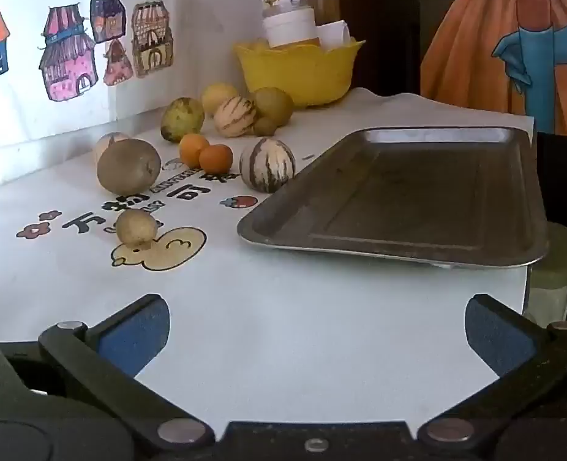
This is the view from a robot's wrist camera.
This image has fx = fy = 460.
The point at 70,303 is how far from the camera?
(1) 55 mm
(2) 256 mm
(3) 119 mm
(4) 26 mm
2
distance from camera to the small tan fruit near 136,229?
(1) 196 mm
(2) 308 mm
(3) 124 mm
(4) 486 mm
2
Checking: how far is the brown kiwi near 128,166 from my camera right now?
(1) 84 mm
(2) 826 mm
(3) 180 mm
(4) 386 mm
4
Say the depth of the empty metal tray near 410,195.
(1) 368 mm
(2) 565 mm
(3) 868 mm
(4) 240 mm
1
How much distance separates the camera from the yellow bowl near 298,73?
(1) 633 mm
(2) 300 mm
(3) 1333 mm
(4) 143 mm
1
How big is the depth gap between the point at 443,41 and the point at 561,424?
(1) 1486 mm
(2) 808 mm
2
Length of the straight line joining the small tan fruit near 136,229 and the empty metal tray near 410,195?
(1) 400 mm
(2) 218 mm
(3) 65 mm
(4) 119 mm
2
